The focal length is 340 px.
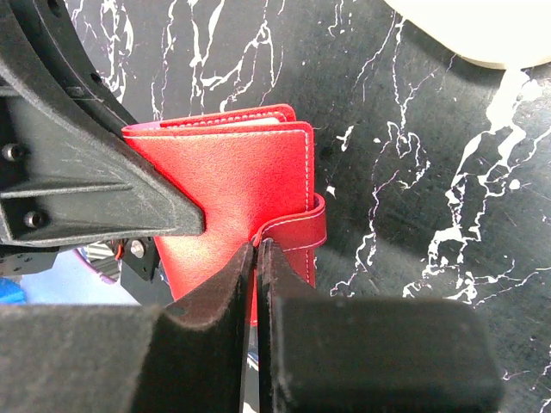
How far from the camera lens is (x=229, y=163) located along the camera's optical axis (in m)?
0.140

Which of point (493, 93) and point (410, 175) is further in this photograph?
point (410, 175)

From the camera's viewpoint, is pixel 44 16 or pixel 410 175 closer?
pixel 44 16

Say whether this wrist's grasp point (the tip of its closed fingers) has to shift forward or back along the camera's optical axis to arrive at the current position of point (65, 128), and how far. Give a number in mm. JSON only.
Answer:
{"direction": "back", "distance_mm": 18}

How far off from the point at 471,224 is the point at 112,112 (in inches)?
7.25

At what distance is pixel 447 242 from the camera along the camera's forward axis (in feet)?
0.613

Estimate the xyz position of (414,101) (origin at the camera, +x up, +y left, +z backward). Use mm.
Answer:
(58, -74, -181)

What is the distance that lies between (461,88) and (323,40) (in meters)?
0.084

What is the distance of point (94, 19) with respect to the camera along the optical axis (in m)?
0.322

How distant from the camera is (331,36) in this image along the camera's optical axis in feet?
0.650

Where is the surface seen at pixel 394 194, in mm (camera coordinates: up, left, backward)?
(9, -69, -197)

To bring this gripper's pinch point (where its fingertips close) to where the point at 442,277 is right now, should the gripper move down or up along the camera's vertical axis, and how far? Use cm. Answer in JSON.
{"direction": "down", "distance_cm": 2.2}

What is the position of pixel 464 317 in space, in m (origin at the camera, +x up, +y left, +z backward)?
(-0.011, -0.019, -0.033)

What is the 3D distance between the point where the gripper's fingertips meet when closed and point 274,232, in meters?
0.011

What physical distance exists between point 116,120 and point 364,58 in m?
0.135

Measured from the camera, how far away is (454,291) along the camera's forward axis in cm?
19.0

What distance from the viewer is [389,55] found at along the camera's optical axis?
183 mm

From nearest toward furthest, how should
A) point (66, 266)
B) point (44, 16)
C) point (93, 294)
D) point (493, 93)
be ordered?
point (44, 16)
point (493, 93)
point (93, 294)
point (66, 266)

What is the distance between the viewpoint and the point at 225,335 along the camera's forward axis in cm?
6.1

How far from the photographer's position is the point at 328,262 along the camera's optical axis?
234mm

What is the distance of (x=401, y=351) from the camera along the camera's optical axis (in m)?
0.031

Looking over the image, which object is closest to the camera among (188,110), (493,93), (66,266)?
(493,93)

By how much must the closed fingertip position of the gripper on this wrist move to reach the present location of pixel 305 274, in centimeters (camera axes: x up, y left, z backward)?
(-1.5, -2.2, -1.8)

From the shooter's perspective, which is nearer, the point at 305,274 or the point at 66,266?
the point at 305,274

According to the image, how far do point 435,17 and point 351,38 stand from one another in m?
0.069

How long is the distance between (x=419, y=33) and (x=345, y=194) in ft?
0.317

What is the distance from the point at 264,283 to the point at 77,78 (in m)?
0.117
